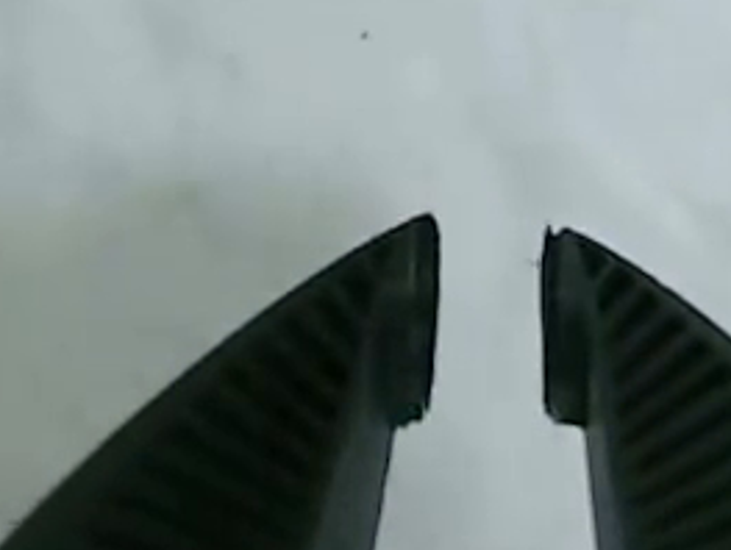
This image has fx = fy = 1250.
* **the spot at pixel (443, 179) z-depth (centimetres):** 16.7
* **camera-to-spot at pixel (501, 529) distance (centimetres):** 16.7
* **the spot at pixel (90, 484) depth (from camera) (centimetres):** 10.2
* **distance from the spot at pixel (443, 179) to the spot at pixel (501, 529) (centimetres):** 4.6
* **the spot at pixel (81, 262) distance from lens (centimetres):** 17.1
